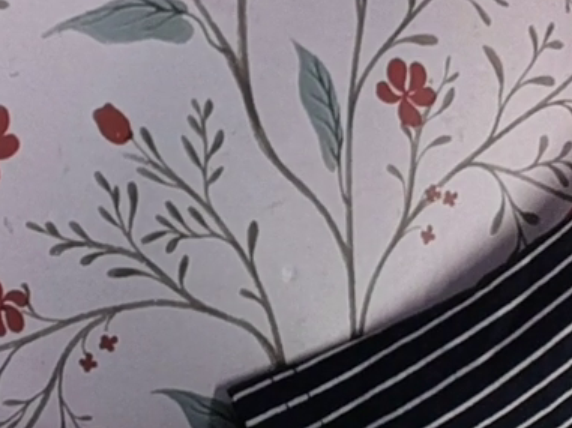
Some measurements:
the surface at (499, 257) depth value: 12.2 centimetres
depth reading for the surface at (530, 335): 11.1 centimetres
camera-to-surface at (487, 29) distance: 12.0 centimetres
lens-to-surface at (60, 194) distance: 10.0 centimetres
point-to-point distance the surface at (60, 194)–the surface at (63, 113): 1.7 centimetres
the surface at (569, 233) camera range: 11.6 centimetres
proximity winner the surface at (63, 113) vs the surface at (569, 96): the surface at (63, 113)
